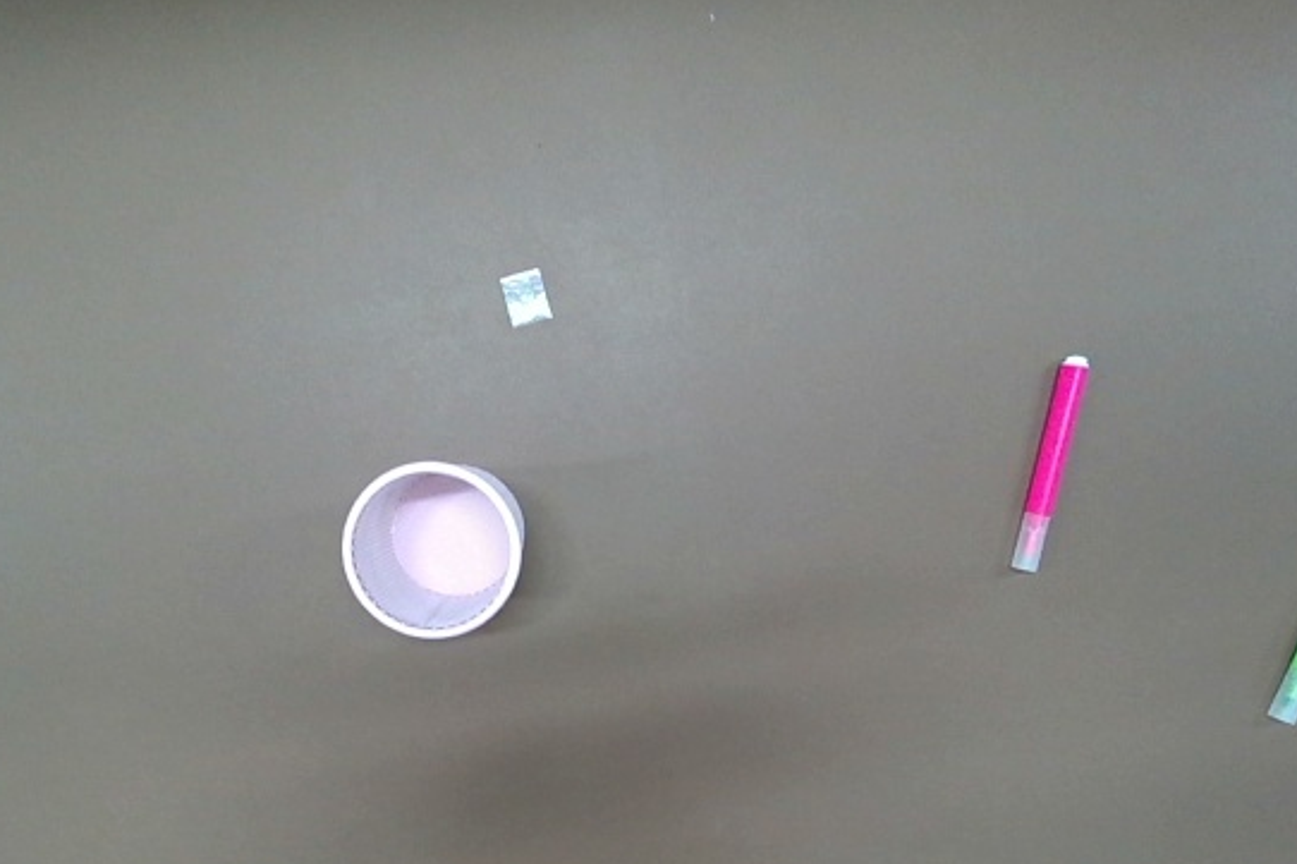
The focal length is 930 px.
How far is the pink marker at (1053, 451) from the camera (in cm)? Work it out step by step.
Actual span: about 13.0 cm
Edges: (1024, 571), (1077, 358)
Apparent span = sqrt((1077 - 1024)^2 + (571 - 358)^2) = 219 px
Depth = focal length * actual span / apparent span = 930 * 13.0 / 219 = 55.2 cm
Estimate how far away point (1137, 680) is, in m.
0.58
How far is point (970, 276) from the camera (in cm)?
54.4
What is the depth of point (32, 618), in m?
0.56
